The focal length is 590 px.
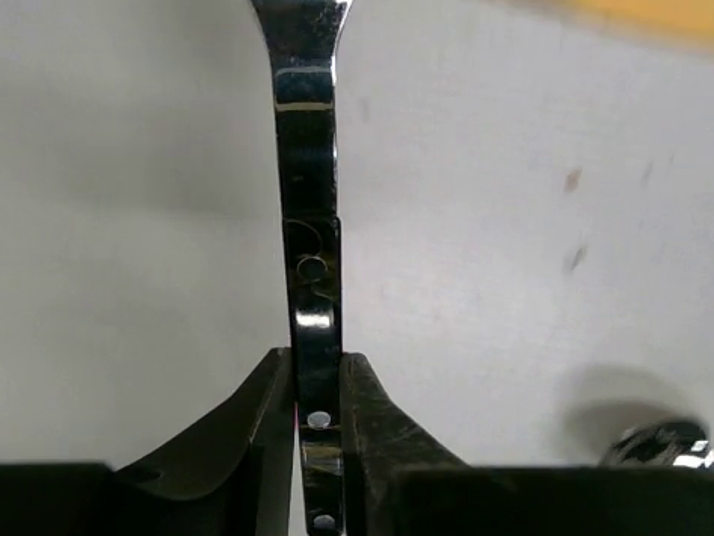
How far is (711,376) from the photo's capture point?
0.755 ft

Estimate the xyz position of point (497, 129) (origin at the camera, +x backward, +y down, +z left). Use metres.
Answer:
(-0.189, -0.043, -0.044)

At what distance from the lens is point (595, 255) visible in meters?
0.208

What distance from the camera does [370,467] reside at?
0.245 feet

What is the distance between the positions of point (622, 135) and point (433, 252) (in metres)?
0.070

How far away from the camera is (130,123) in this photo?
7.11 inches

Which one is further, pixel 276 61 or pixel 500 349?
pixel 500 349

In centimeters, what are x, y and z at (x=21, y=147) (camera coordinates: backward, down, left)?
(-18.1, -3.7, 10.4)

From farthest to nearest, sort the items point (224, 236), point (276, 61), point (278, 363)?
point (224, 236)
point (278, 363)
point (276, 61)

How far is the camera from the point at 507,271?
208 millimetres

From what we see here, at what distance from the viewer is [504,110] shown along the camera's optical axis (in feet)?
0.615

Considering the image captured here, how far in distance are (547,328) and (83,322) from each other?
0.546 feet

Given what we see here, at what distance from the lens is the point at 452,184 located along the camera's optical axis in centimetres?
19.5

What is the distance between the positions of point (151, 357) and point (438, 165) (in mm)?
121

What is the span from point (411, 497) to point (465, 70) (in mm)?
168

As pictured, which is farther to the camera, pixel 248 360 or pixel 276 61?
pixel 248 360

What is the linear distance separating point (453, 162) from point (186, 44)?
0.291 ft

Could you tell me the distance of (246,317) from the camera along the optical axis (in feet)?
0.681

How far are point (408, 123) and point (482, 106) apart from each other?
0.023m

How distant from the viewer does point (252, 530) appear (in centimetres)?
7.2

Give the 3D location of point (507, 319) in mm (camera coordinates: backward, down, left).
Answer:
(-215, 19, -55)

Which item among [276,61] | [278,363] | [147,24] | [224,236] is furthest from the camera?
[224,236]
